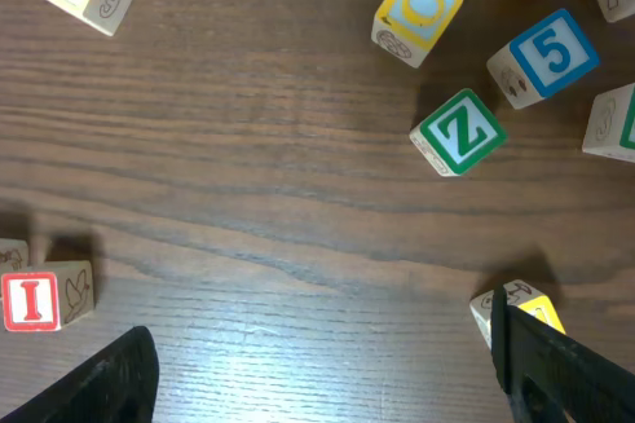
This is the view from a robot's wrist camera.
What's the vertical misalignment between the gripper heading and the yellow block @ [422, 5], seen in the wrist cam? up: 7cm
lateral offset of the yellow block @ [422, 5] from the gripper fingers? right: 5cm
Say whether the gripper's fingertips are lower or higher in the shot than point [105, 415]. higher
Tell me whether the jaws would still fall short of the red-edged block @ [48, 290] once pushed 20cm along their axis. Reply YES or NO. NO
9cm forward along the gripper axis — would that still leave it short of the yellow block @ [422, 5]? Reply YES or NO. YES
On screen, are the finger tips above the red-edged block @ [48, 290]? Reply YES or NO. NO
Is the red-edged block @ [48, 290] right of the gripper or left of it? left
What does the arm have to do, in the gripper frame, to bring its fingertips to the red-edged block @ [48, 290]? left: 13cm, down: 6cm and forward: 10cm
